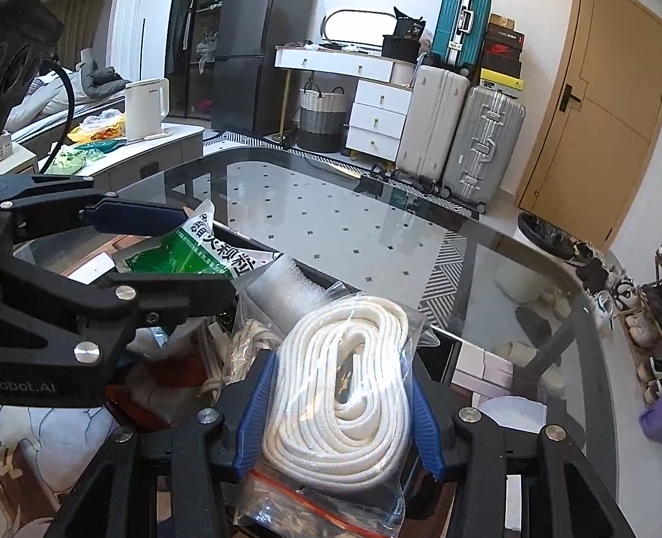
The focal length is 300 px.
<question>Depth-wise, which is further back, the point at (358,55) or the point at (293,149)? Answer in a sentence.</question>
<answer>Looking at the point at (358,55) and the point at (293,149), the one further back is the point at (293,149).</answer>
<question>I'd like the distance from the camera to the point at (572,149). Tell me briefly.</question>
<answer>The point at (572,149) is at a depth of 1.48 meters.</answer>
<question>Depth of the point at (508,348) from the viewer? Answer in a sentence.</question>
<answer>Measured from the camera, the point at (508,348) is 0.24 meters away.</answer>
<question>Estimate depth: the point at (304,223). Tell me briefly.</question>
<answer>The depth of the point at (304,223) is 0.36 meters.</answer>
<question>How far off is the point at (370,230) from whoever took this picture? Tell me briefly.</question>
<answer>The point at (370,230) is at a depth of 0.37 meters.</answer>
<question>Say the depth of the point at (397,432). Answer in a sentence.</question>
<answer>The point at (397,432) has a depth from the camera of 0.09 meters.</answer>
